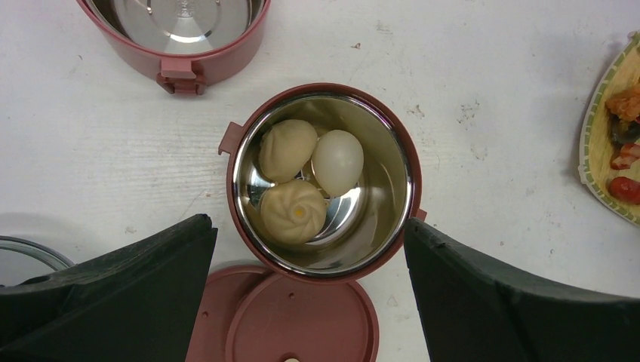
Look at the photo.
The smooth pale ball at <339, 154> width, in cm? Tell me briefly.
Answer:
Something like 4.6 centimetres.
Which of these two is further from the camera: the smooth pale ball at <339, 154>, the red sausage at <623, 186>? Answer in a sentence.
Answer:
It's the red sausage.
